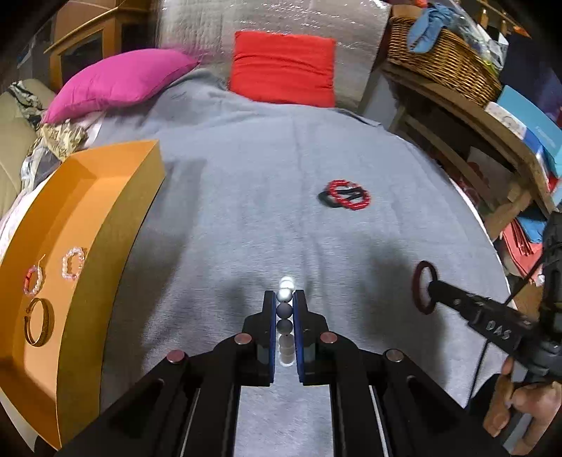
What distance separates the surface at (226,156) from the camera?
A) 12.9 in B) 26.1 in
A)
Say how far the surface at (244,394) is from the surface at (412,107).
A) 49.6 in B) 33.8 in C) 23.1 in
A)
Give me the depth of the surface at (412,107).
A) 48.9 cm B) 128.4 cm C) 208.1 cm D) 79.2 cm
D)
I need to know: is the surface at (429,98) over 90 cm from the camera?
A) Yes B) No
B)
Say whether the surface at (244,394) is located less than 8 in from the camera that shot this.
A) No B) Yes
B)
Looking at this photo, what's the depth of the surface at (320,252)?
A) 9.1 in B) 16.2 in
A)
